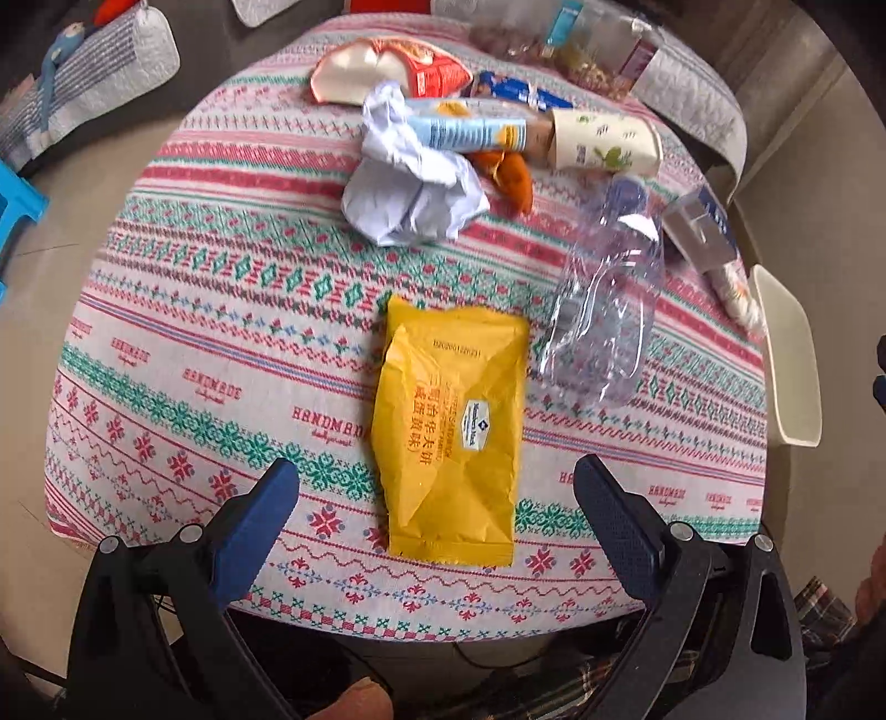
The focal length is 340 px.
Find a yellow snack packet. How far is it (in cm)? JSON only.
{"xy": [447, 421], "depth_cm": 15.8}
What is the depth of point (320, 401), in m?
0.16
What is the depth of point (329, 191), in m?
0.19
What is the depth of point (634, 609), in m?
0.15
